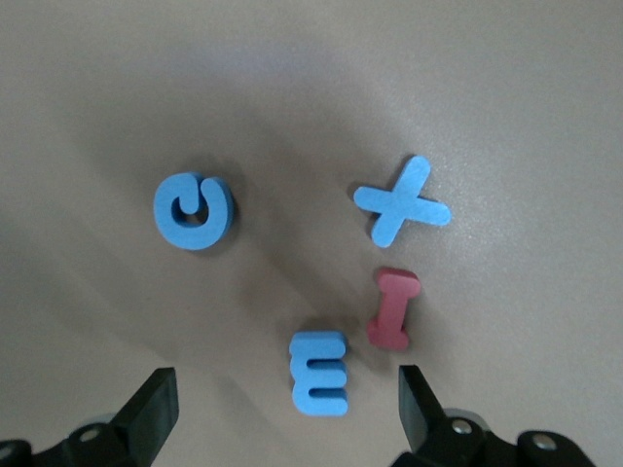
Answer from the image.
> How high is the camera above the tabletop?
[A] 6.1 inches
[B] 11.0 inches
A
